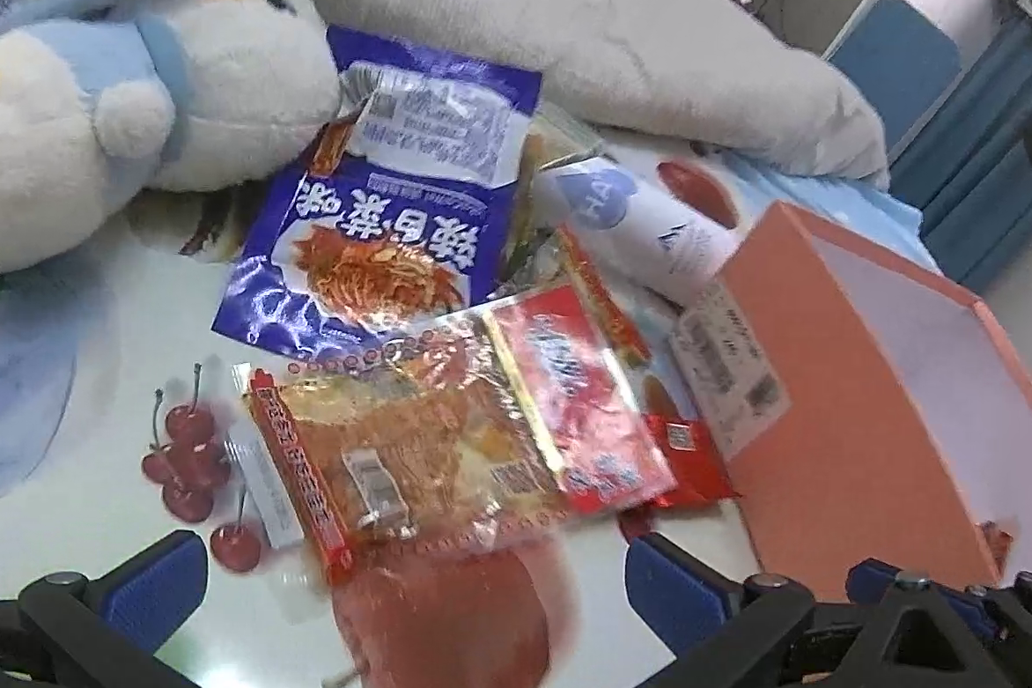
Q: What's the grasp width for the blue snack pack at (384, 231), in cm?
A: Roughly 11.3 cm.
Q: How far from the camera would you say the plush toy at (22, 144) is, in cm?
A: Roughly 18.4 cm from the viewpoint.
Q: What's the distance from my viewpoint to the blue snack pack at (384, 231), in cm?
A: It's about 29.4 cm away.
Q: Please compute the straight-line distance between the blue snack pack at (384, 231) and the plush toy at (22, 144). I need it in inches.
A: ~6.4 in
